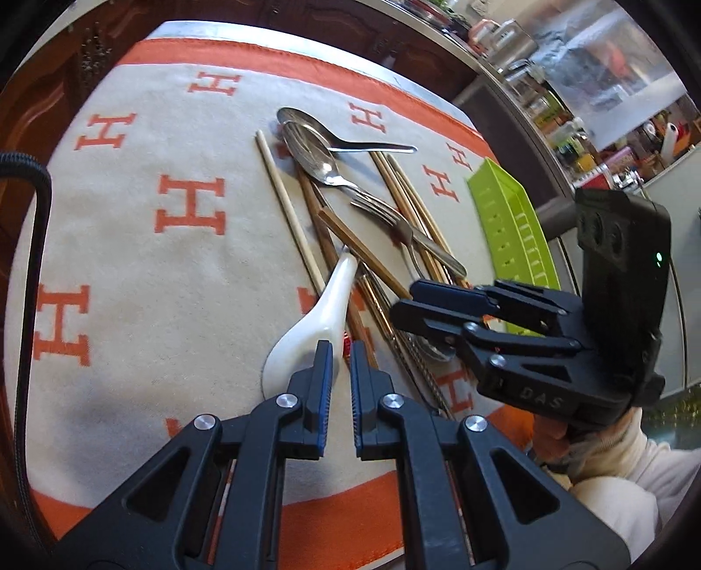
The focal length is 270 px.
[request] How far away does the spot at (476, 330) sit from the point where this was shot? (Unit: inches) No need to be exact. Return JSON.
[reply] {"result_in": 5}
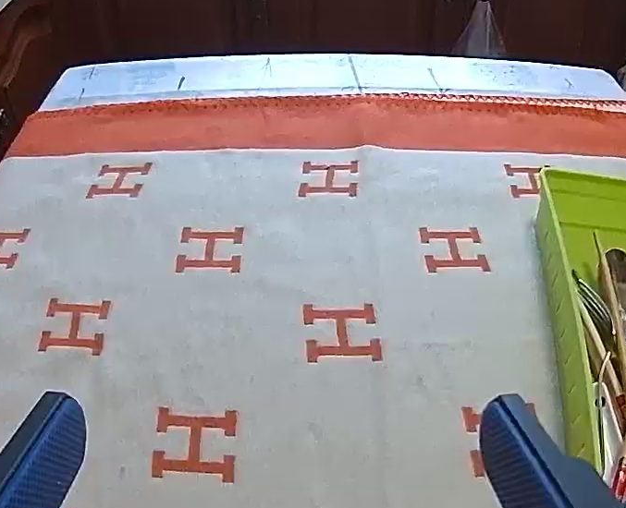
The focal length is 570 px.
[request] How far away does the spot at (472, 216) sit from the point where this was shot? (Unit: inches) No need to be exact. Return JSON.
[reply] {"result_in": 17}
